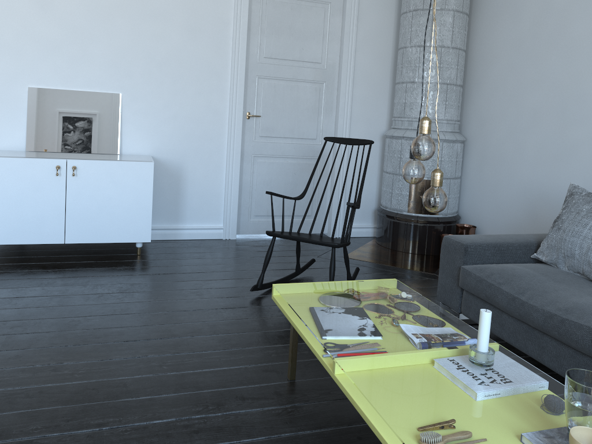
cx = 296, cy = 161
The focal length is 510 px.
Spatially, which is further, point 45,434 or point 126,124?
point 126,124

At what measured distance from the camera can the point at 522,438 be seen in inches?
369

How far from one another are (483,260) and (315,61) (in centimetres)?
257

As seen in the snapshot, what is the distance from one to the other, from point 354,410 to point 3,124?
3.45 meters

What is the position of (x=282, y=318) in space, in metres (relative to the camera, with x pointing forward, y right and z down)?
(2.85, -0.07, 0.88)

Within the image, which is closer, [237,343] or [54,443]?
[54,443]

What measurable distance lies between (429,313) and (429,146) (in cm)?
962

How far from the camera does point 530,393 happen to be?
975 centimetres

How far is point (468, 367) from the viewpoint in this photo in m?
9.94

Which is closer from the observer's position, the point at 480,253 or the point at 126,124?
the point at 480,253

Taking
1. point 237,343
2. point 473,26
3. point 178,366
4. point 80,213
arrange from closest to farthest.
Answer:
point 178,366 < point 237,343 < point 80,213 < point 473,26

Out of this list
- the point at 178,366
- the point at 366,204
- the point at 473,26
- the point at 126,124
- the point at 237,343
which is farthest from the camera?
the point at 366,204

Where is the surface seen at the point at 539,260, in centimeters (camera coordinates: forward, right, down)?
(302, 145, 59)

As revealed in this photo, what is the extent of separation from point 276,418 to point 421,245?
284 centimetres

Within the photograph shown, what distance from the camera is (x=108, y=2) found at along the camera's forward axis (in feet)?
13.5

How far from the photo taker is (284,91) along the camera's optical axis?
4.71m

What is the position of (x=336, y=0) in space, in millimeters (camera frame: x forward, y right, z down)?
(4785, 378, -1508)

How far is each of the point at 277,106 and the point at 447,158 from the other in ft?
5.21

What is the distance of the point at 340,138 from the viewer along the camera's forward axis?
3.78 meters

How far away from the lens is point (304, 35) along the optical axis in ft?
15.5

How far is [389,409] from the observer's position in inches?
374

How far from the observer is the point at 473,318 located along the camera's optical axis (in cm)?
276

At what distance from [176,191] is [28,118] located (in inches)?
50.7
